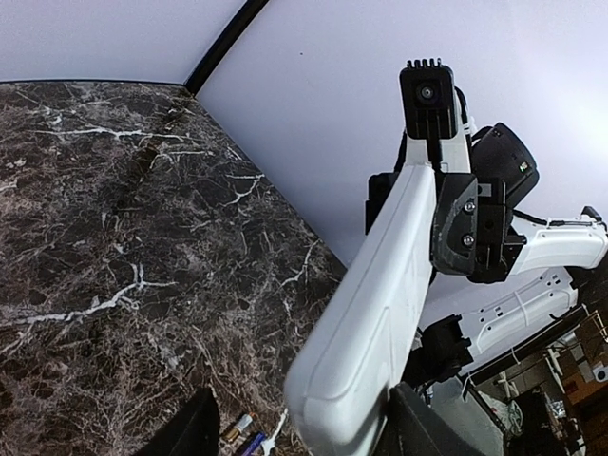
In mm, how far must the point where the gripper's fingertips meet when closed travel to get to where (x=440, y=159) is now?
182

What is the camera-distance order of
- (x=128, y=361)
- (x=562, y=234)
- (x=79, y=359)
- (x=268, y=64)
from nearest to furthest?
1. (x=79, y=359)
2. (x=128, y=361)
3. (x=562, y=234)
4. (x=268, y=64)

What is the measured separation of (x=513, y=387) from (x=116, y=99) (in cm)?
471.5

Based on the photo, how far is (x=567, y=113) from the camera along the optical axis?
0.458 metres

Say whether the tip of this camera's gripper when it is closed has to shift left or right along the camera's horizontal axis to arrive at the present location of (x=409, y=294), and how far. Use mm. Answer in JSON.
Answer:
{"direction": "right", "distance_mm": 36}

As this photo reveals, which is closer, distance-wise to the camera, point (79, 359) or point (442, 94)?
point (442, 94)

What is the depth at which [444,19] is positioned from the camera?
0.507 meters

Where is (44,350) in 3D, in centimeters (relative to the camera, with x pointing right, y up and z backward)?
(-21.1, -10.1, -20.3)

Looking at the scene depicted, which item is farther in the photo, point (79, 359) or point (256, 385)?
point (256, 385)

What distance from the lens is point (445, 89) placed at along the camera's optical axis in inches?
7.07

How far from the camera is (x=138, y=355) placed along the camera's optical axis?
266 millimetres

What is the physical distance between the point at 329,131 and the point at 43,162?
0.536m

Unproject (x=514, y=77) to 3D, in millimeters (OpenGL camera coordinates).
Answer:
(423, 295, -486)

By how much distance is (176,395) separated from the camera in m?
0.266

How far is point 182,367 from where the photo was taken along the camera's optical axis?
0.291 meters

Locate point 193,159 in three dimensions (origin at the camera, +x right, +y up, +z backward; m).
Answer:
(-0.175, 0.120, -0.530)

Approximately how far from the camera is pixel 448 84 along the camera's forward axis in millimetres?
176

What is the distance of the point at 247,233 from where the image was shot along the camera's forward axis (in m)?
0.505

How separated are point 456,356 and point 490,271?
0.208m

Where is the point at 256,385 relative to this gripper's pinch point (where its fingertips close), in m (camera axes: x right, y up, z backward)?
(-0.046, -0.121, -0.245)

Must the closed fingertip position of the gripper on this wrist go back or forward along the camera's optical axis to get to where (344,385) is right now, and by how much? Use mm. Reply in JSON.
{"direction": "back", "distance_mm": 31}

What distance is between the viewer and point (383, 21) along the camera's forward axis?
1.822 feet

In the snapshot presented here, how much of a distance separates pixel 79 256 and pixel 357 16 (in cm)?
65.5

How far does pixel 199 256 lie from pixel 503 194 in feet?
1.134

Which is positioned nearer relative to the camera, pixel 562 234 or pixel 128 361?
pixel 128 361

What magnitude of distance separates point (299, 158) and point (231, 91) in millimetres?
242

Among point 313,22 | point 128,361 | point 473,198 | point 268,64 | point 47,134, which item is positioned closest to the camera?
point 473,198
